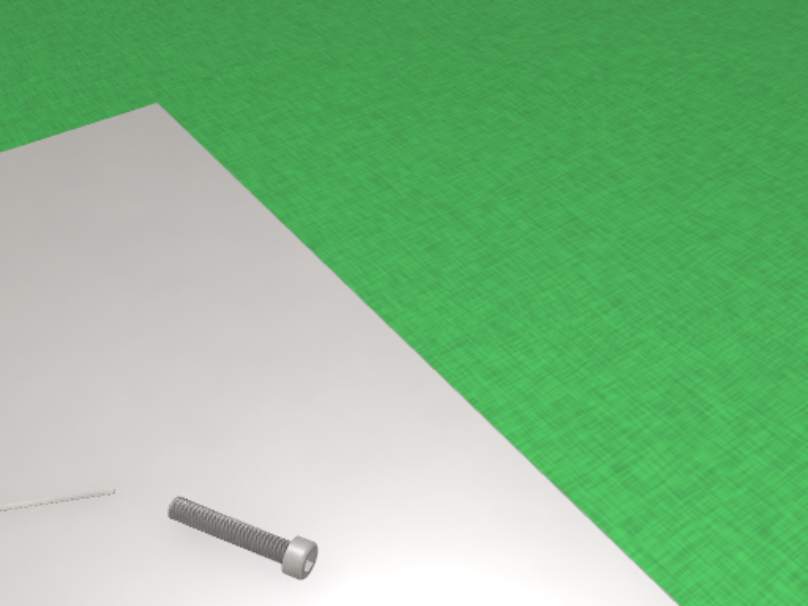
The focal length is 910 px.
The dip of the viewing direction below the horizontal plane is 41 degrees.
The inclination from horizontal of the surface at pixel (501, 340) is 0 degrees.
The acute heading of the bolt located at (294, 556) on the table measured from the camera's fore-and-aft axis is 65 degrees.
